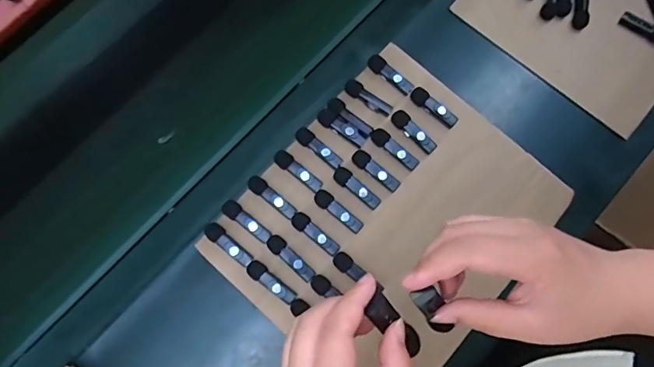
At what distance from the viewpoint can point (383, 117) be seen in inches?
21.98

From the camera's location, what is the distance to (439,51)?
0.64 meters

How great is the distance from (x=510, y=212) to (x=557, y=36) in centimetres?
27.9

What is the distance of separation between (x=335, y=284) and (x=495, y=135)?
0.27 m

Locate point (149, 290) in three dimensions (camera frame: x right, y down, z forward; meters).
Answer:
(-0.217, 0.131, 0.564)

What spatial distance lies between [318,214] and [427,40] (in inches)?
11.54

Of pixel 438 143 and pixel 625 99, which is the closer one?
pixel 438 143

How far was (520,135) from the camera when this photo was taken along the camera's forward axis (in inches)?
24.12

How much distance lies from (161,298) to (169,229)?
0.09 m

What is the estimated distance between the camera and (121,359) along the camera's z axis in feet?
1.82

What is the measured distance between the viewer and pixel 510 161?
0.56 metres

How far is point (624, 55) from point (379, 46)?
344 mm

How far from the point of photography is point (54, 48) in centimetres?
73.0

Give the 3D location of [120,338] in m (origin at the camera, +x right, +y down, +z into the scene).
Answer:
(-0.249, 0.187, 0.556)

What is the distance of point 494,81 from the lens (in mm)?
635

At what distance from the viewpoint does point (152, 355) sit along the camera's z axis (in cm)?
55.6

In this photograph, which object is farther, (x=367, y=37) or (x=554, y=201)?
(x=367, y=37)

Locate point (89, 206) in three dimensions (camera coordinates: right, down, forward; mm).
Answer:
(-347, 34, 674)

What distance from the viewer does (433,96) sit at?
0.56m

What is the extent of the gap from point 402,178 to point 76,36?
1.867 ft

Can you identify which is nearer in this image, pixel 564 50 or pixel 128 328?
pixel 128 328
